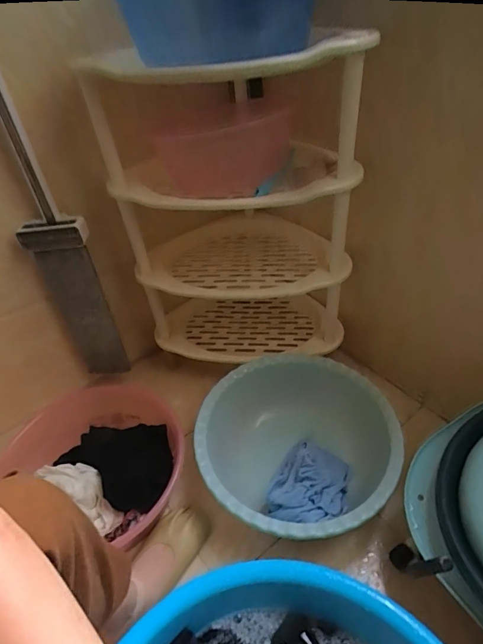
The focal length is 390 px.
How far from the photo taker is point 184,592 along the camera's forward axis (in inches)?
20.09

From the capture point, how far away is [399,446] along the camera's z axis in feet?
2.241

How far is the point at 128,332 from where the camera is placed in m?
1.030

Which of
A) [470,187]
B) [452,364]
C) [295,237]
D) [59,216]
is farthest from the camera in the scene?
[295,237]

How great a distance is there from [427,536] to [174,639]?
378 mm

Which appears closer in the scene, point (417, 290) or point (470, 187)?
point (470, 187)

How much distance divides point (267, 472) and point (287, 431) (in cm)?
9.5

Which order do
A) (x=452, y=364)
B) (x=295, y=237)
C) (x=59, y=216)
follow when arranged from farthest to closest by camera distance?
(x=295, y=237)
(x=452, y=364)
(x=59, y=216)

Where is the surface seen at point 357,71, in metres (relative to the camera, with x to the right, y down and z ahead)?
(0.162, -0.351, 0.544)

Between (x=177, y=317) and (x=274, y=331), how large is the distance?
10.60 inches

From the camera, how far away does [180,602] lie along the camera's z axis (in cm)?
50.5

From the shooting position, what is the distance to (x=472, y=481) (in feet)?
1.810

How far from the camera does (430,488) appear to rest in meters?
0.603

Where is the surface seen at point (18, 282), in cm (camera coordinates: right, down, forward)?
(-44.6, -8.0, 77.8)

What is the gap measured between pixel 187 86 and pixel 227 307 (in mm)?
583

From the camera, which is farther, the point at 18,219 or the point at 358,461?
the point at 358,461

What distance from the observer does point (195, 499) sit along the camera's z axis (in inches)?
30.37

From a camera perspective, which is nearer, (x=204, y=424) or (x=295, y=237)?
(x=204, y=424)

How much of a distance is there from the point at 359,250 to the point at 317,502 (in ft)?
1.709

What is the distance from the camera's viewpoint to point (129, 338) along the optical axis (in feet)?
3.416

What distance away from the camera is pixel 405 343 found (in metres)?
0.885

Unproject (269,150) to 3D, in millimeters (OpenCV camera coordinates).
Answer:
(55, -344, 780)

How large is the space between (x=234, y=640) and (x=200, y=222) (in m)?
0.812
